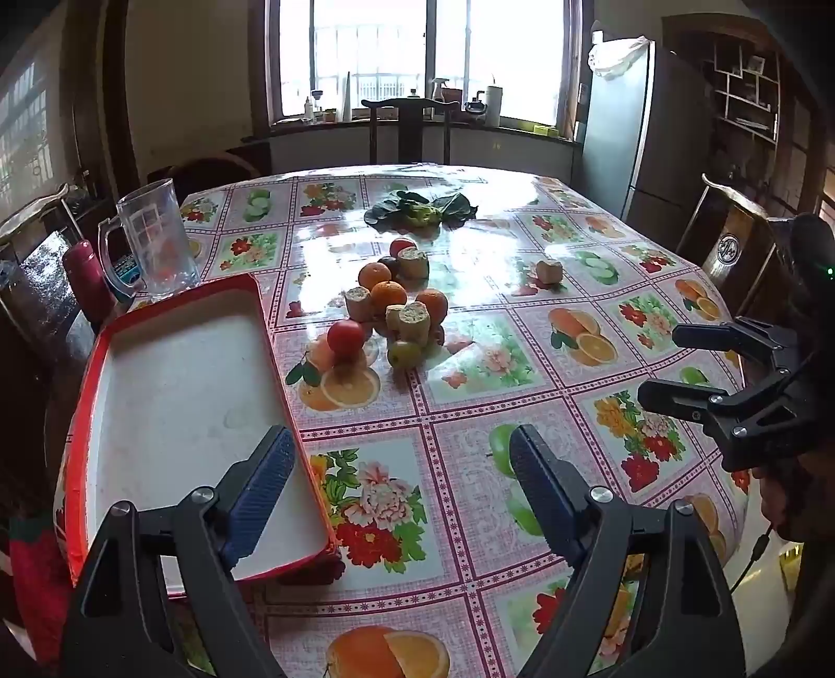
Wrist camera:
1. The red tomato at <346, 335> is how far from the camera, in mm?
263
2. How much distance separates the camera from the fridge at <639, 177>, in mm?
1036
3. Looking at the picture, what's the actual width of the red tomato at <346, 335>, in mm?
32
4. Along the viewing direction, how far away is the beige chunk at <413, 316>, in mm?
265
